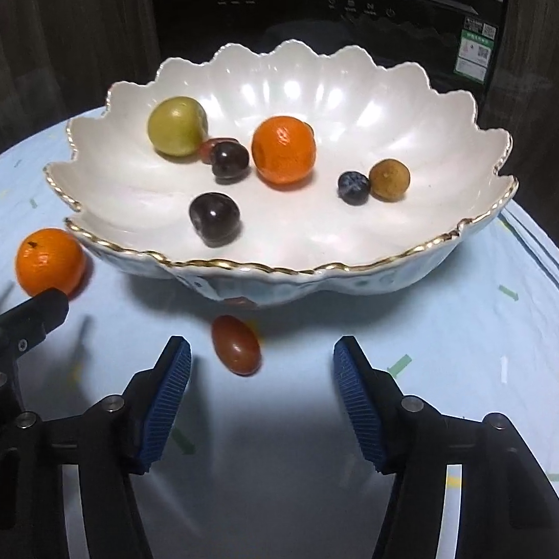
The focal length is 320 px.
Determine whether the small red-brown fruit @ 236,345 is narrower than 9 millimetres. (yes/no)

No.

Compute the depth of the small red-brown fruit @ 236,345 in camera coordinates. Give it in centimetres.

Approximately 13.1 centimetres.

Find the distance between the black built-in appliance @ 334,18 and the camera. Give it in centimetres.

About 33.8 centimetres from the camera.

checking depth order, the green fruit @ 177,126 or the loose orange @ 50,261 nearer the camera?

Going with the loose orange.

